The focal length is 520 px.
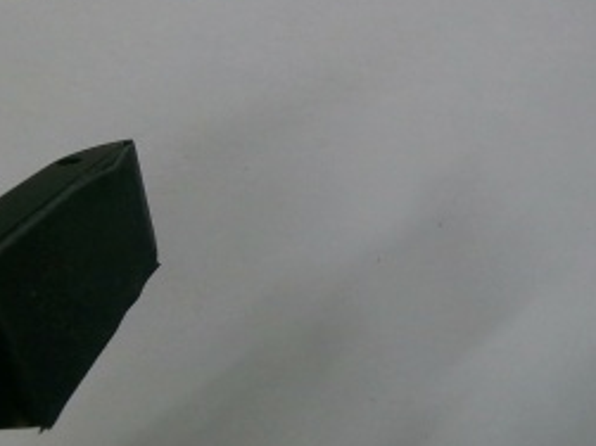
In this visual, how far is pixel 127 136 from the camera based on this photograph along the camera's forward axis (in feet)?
0.606

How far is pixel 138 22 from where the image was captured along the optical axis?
0.682ft

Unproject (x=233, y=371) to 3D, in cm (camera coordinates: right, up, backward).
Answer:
(-1.7, -4.2, -15.0)

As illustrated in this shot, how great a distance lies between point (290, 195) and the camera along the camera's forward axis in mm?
172

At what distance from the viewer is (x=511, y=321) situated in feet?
0.494

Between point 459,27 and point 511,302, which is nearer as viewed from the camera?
point 511,302

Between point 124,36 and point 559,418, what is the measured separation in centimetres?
20.0

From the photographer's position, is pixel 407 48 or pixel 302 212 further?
pixel 407 48

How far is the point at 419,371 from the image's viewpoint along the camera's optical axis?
0.146 metres

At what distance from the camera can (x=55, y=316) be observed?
71 millimetres

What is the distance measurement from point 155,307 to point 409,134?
0.332 ft

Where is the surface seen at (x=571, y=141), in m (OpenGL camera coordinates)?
(0.100, 0.030, -0.177)

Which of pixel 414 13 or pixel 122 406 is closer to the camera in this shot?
pixel 122 406

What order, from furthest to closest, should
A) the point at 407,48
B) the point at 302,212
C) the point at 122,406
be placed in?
the point at 407,48
the point at 302,212
the point at 122,406

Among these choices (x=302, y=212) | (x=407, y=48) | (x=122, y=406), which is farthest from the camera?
(x=407, y=48)

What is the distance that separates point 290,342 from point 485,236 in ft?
0.232

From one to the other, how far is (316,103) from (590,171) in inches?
4.00

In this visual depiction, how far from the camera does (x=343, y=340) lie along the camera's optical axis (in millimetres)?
151

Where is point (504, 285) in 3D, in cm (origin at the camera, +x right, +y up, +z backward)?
(6.5, -2.0, -15.5)

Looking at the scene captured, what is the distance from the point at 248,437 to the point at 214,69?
0.128 meters

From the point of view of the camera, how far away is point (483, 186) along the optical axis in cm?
17.1

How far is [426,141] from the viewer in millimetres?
179

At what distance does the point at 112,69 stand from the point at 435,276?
13.8 centimetres
